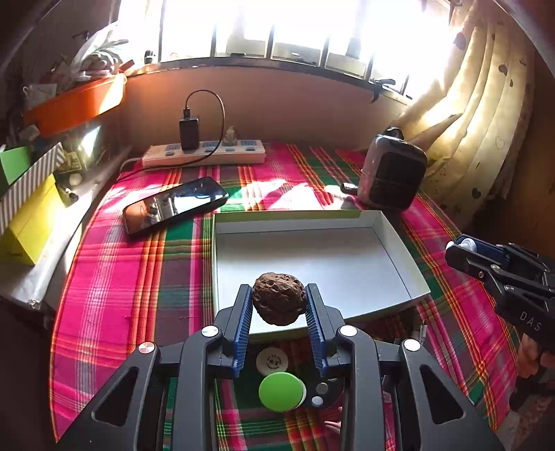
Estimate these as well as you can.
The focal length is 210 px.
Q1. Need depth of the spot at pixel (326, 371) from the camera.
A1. 62 millimeters.

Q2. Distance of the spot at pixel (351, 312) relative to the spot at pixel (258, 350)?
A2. 107 millimeters.

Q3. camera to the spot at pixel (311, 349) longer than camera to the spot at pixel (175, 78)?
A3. No.

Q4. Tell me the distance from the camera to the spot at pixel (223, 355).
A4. 68 millimeters.

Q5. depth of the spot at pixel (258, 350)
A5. 177 millimeters.

